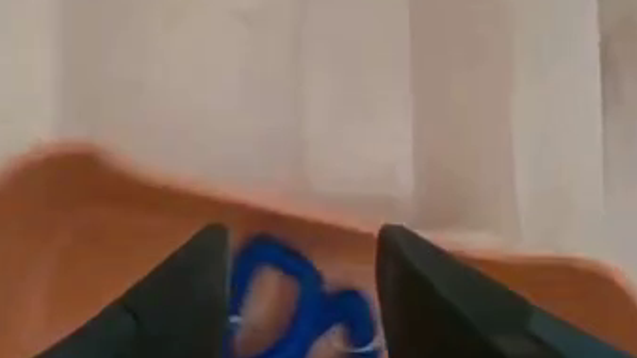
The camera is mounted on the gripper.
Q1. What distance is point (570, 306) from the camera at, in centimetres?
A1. About 20.2 centimeters

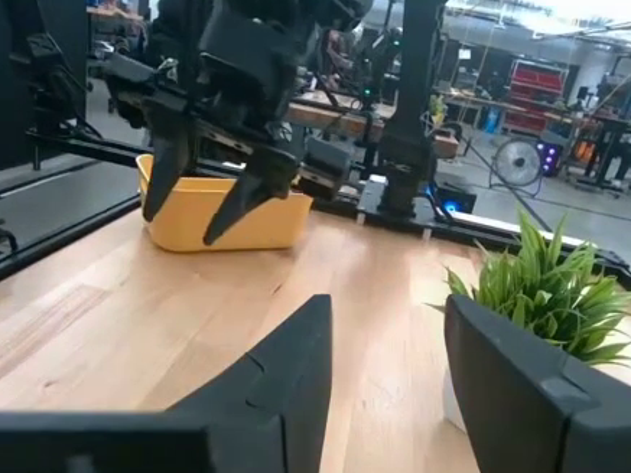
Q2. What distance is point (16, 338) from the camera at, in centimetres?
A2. About 36.0 centimeters

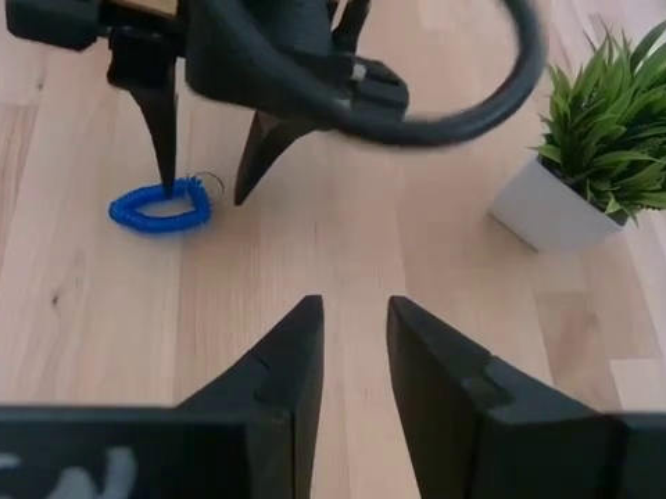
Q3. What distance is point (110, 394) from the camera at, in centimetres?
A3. About 22.7 centimeters

